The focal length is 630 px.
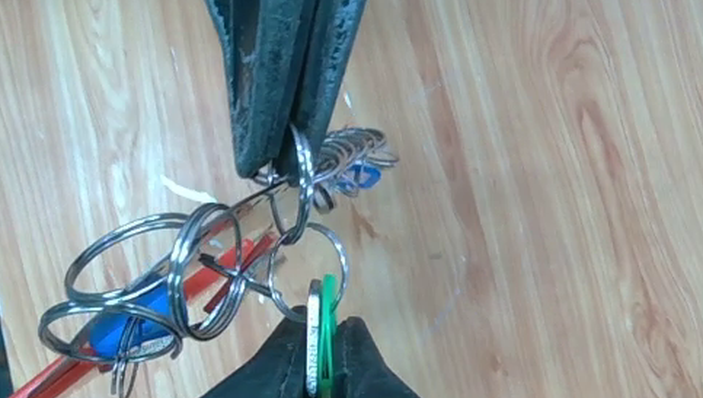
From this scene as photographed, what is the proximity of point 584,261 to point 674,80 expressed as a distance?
0.136m

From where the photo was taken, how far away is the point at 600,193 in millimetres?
387

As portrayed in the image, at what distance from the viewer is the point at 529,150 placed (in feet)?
1.266

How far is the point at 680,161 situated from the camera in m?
0.399

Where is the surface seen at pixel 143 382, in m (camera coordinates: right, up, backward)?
(-0.113, -0.099, -0.330)

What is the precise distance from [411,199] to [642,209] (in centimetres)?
14.8

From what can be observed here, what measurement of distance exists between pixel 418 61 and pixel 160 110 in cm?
15.5

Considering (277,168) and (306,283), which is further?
(306,283)

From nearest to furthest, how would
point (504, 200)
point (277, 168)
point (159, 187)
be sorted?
point (277, 168), point (159, 187), point (504, 200)

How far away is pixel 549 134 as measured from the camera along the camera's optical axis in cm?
39.0

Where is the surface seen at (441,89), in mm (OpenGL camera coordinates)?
(55, 66, -385)

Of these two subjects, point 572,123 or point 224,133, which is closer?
point 224,133

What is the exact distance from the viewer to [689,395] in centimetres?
37.1

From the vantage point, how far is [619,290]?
0.377 meters

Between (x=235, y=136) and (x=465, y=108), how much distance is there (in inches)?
11.26

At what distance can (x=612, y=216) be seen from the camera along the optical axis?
1.264 feet

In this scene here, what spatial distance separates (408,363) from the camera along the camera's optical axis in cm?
35.1

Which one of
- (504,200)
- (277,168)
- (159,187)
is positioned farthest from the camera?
(504,200)

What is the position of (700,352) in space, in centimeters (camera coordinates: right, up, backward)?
(21.6, -9.4, -37.7)

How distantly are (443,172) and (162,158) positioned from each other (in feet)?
0.534

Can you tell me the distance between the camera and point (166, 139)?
14.04 inches

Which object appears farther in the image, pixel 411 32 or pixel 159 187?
pixel 411 32

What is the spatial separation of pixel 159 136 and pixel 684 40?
0.339 metres
